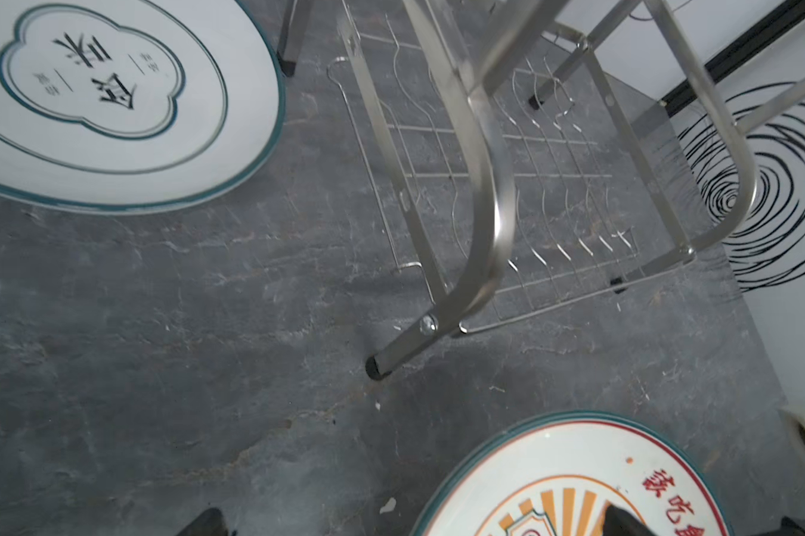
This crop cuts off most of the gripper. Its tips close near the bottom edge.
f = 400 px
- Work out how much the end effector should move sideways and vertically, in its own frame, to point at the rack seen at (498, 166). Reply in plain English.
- It's 0.031 m right and 0.062 m up in the gripper's frame.
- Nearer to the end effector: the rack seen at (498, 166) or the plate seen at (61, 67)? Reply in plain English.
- Pretty sure it's the rack.
